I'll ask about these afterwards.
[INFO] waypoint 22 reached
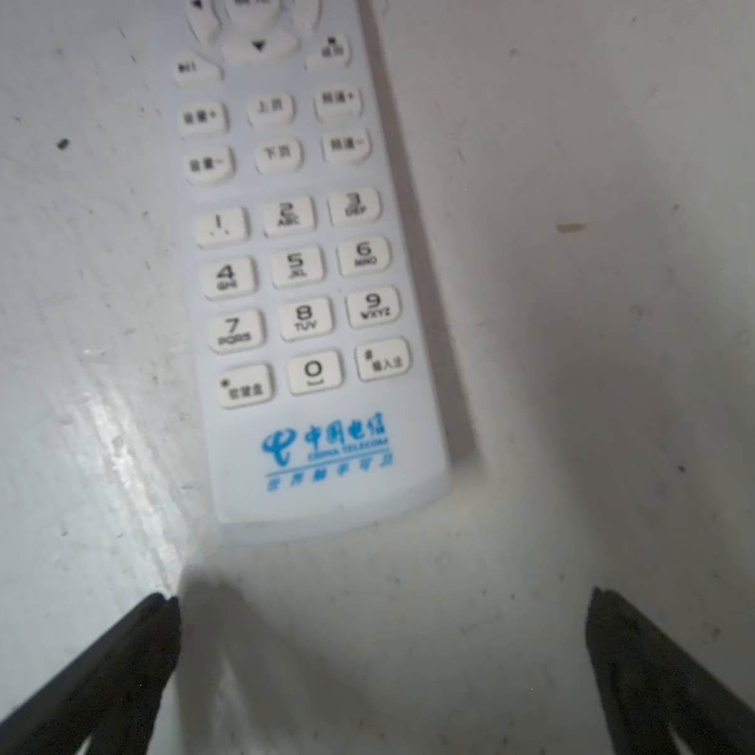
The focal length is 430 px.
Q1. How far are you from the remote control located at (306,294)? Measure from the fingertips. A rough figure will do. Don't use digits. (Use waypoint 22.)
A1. Seven centimetres.

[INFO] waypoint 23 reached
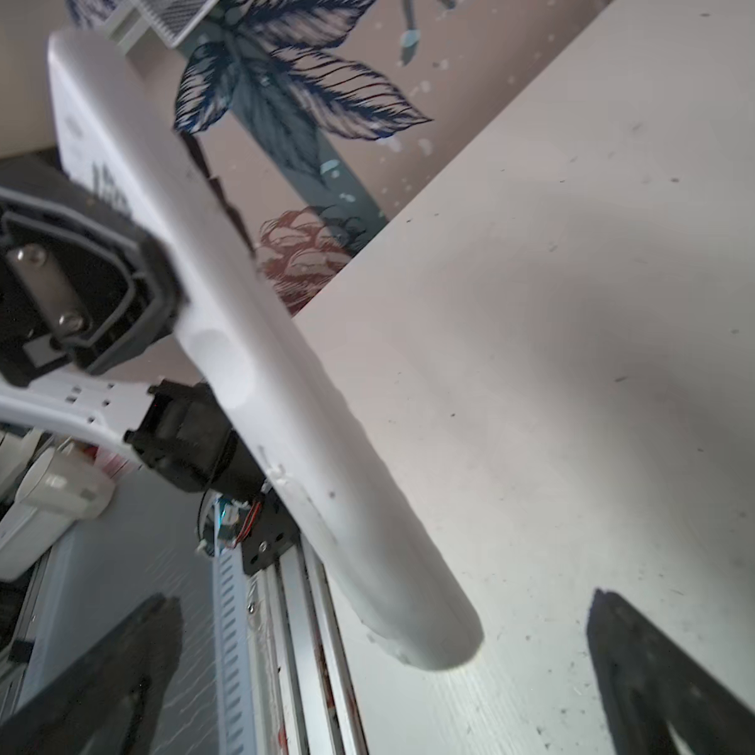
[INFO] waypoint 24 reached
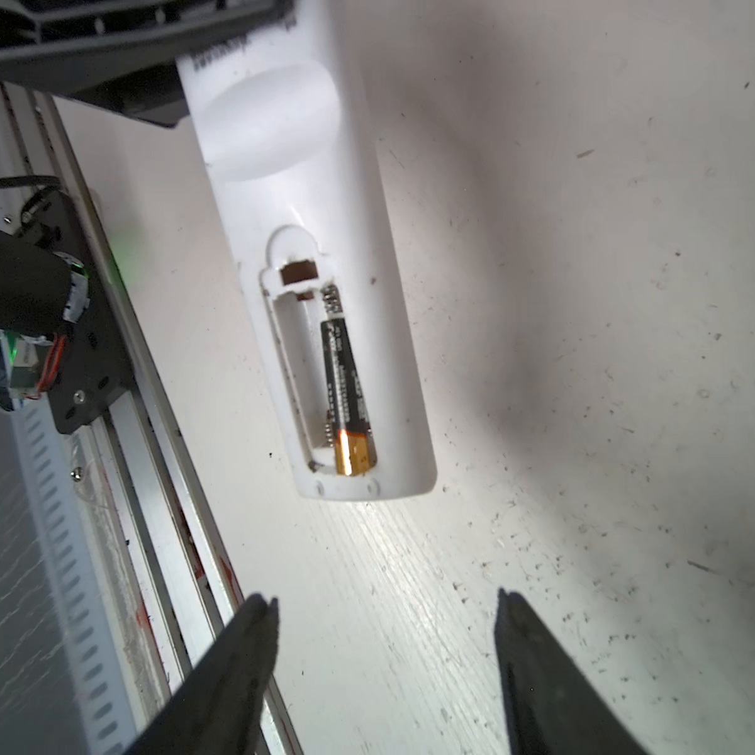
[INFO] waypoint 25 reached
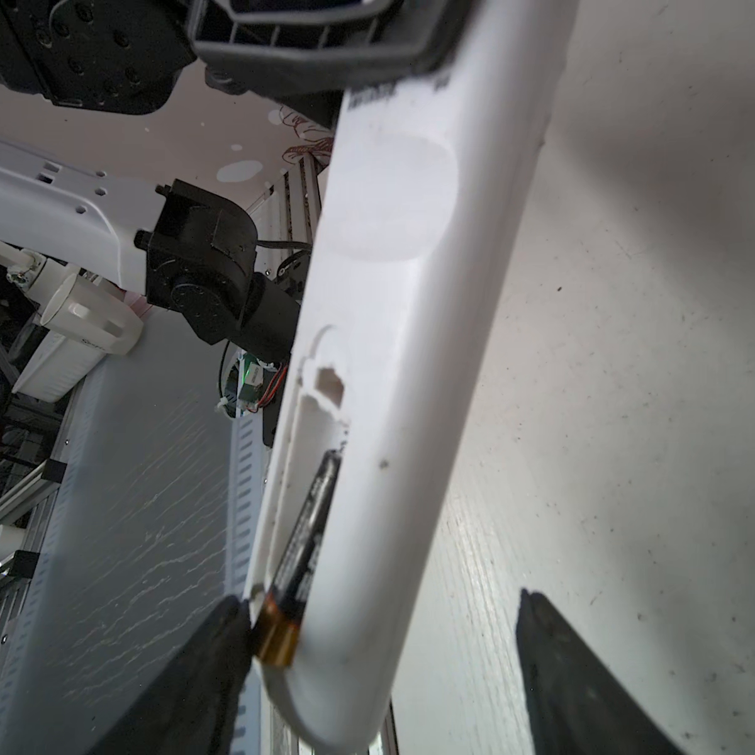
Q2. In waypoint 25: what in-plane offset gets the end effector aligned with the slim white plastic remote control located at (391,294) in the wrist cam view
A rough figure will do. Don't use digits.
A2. Zero centimetres right; seven centimetres up.

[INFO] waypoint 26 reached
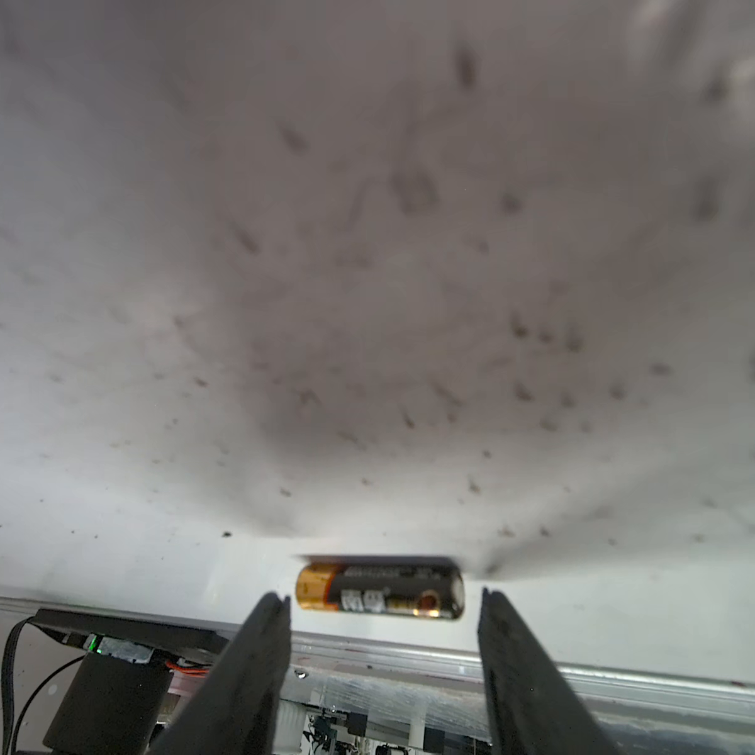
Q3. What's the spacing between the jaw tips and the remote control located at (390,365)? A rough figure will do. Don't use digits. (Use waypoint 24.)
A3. Six centimetres.

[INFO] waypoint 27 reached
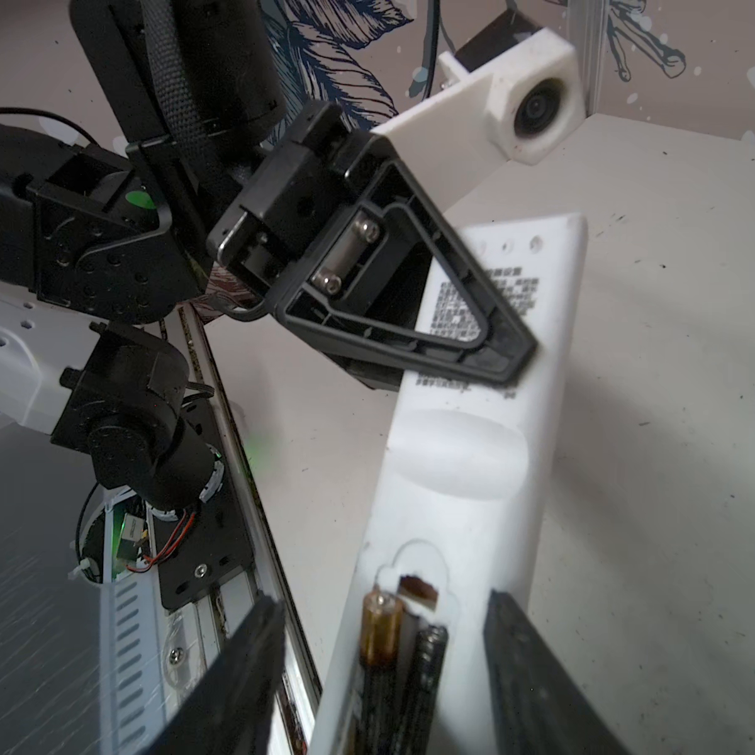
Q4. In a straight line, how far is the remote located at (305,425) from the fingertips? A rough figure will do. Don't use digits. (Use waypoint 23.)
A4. Four centimetres.

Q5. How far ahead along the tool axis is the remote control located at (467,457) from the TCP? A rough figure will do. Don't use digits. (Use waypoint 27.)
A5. Three centimetres.

